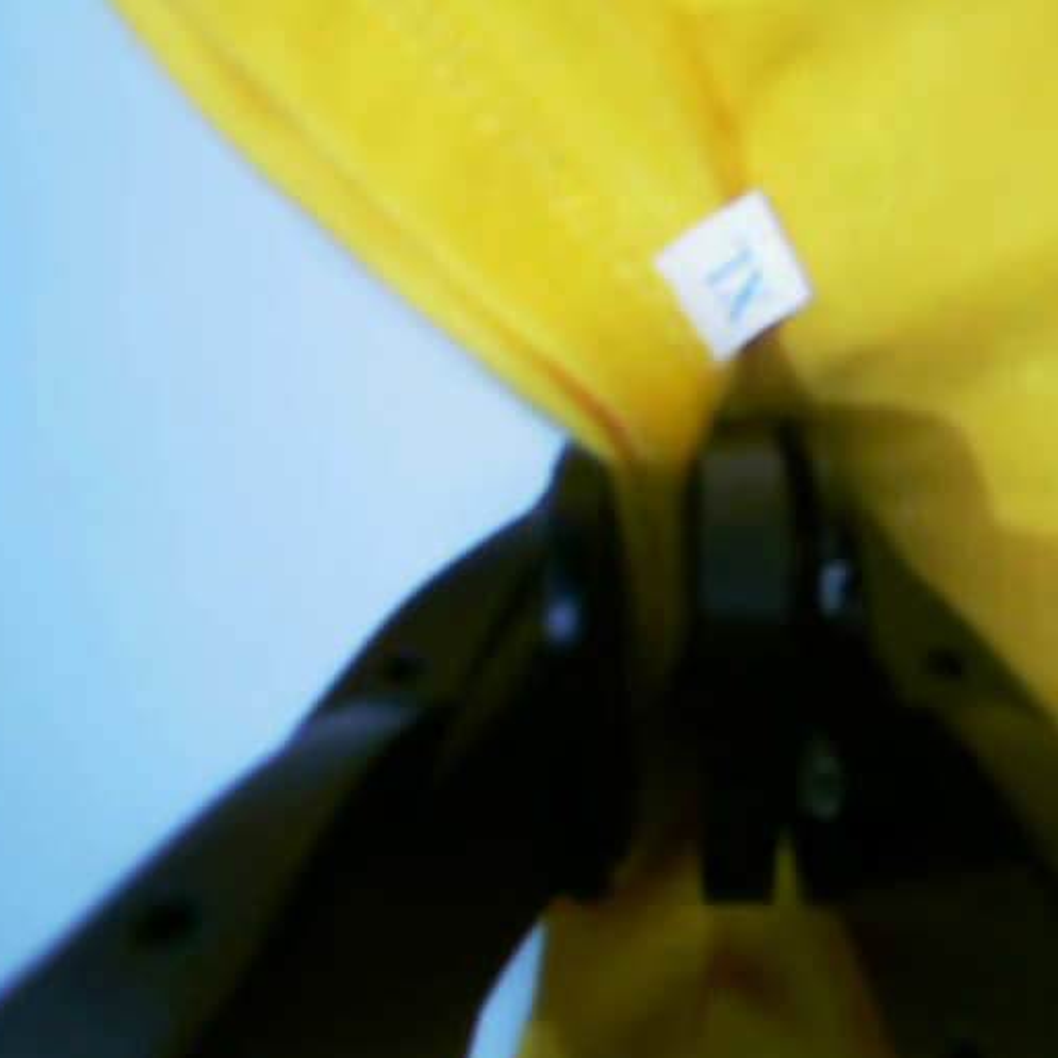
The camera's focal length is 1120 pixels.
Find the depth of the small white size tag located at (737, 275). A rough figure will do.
It's roughly 4 inches from the lens.
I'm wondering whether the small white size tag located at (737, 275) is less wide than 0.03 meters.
yes
